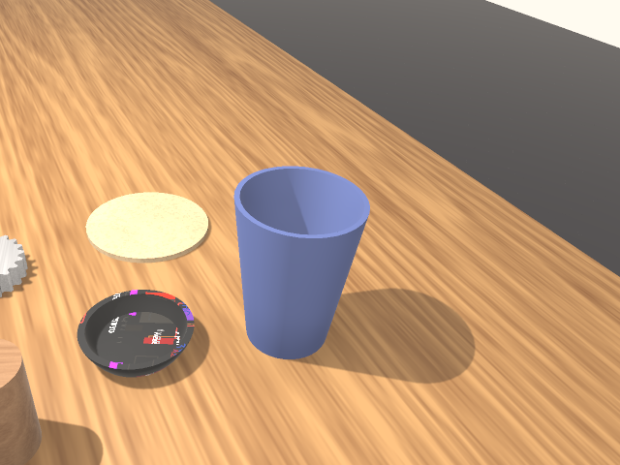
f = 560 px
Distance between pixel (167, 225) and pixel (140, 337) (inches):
4.6 in
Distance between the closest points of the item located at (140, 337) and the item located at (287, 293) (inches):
1.2 in
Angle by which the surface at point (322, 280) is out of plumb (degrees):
7°
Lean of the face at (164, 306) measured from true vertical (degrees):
25°
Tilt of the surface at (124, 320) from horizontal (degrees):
2°
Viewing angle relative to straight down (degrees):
56°
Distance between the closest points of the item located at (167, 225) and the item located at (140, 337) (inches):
1.8 in
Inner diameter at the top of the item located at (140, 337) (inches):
2.2 in
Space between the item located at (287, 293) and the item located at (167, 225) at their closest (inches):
3.0 in
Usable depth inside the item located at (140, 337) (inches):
0.4 in
